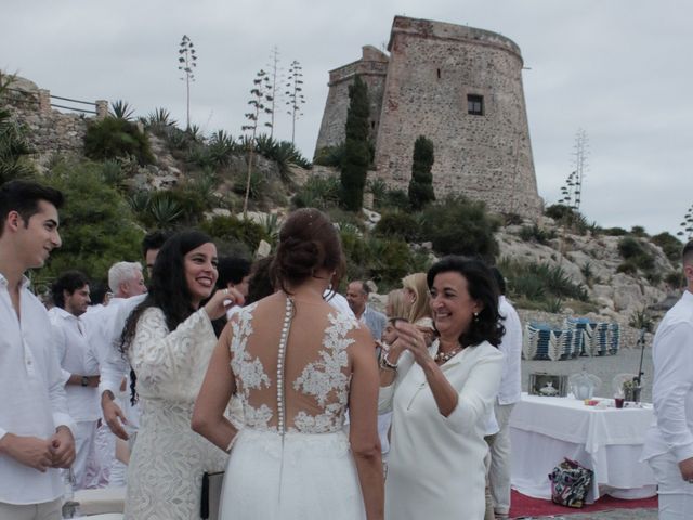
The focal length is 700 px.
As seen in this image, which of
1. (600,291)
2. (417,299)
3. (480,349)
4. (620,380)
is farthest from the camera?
(600,291)

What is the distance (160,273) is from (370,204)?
3126 centimetres

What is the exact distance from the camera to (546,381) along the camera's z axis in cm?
710

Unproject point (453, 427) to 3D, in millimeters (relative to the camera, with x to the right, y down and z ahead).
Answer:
(401, 629, 2629)

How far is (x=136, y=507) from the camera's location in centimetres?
269

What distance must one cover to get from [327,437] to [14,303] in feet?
4.16

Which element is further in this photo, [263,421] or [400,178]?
[400,178]

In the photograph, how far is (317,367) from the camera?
7.52ft

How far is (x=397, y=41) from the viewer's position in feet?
126

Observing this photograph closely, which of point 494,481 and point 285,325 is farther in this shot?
point 494,481

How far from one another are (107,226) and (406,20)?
26911 millimetres

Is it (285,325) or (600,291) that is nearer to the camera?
(285,325)

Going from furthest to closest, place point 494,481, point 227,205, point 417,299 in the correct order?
point 227,205
point 494,481
point 417,299

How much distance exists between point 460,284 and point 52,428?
1.73 m

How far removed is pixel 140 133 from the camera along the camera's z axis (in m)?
27.4

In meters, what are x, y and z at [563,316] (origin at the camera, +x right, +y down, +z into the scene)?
(7.57, 1.98, 24.41)

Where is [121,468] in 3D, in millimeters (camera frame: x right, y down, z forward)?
(-1494, 1386, 4652)

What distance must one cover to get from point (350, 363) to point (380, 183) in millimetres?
34055

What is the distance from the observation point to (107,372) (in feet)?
11.9

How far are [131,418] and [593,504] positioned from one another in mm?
4171

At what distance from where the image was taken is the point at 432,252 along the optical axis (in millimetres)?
30906

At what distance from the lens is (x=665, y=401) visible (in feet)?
10.5

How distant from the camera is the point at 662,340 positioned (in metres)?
3.32
